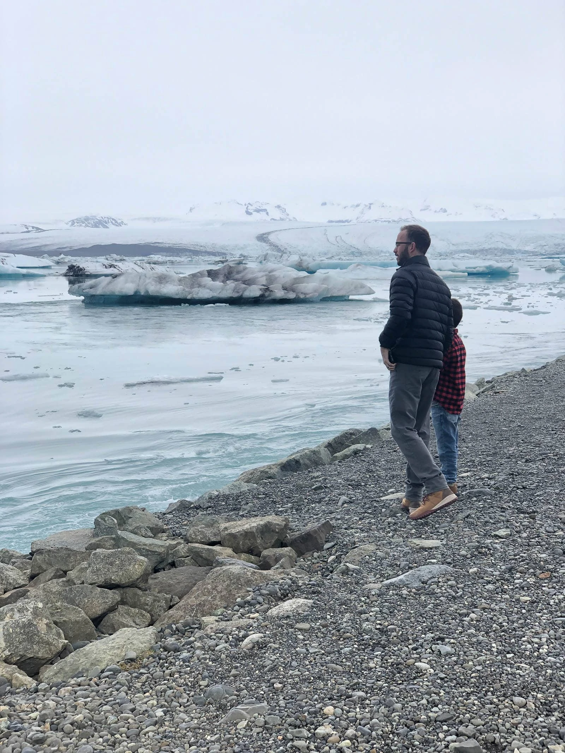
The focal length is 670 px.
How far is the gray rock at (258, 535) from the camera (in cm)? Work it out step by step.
Edges: (220, 540), (287, 533)
Actual size ~ 37.1 cm
Apparent size = sqrt((287 - 220)**2 + (540 - 533)**2) = 67 px
Depth = focal length * actual size / apparent size = 670 * 37.1 / 67 = 371.0 cm
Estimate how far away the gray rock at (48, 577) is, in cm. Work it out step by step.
Edges: (26, 586), (65, 573)
Actual size ~ 21.7 cm
Apparent size = sqrt((65 - 26)**2 + (586 - 573)**2) = 41 px
Depth = focal length * actual size / apparent size = 670 * 21.7 / 41 = 354.6 cm
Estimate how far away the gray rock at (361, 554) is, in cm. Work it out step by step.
Edges: (346, 562), (372, 543)
Actual size ~ 15.8 cm
Apparent size = sqrt((372 - 346)**2 + (562 - 543)**2) = 32 px
Depth = focal length * actual size / apparent size = 670 * 15.8 / 32 = 330.8 cm
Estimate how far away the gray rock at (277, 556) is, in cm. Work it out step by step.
Edges: (259, 560), (297, 557)
Actual size ~ 19.5 cm
Apparent size = sqrt((297 - 259)**2 + (560 - 557)**2) = 38 px
Depth = focal length * actual size / apparent size = 670 * 19.5 / 38 = 343.8 cm
